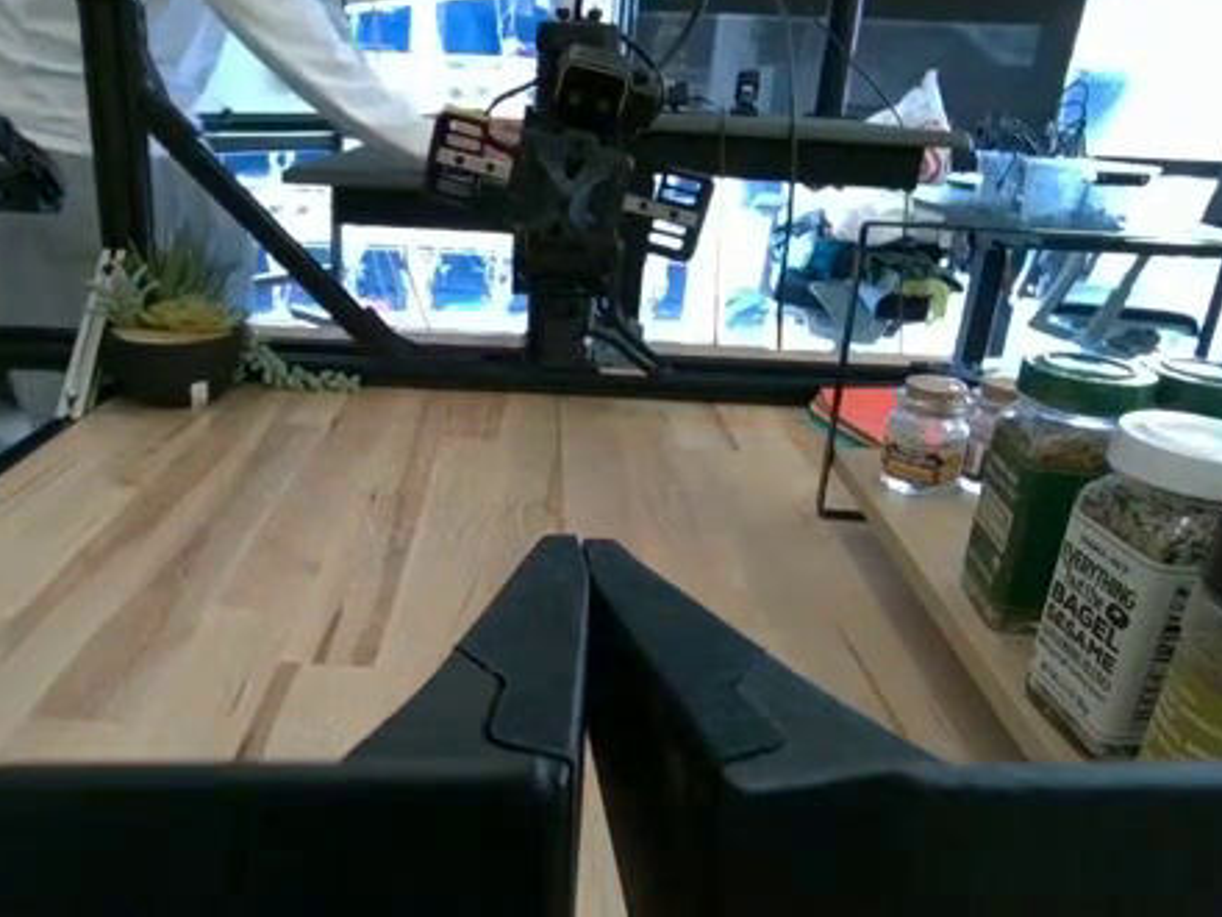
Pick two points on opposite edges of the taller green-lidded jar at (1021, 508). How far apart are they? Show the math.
True span: about 11.0 cm
Endpoints: (972, 601), (1104, 356)
Span in pixels = sqrt((1104 - 972)^2 + (601 - 356)^2) = 278 px
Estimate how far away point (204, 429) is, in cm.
66.5
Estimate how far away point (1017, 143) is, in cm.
247.6
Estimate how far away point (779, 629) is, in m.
0.44
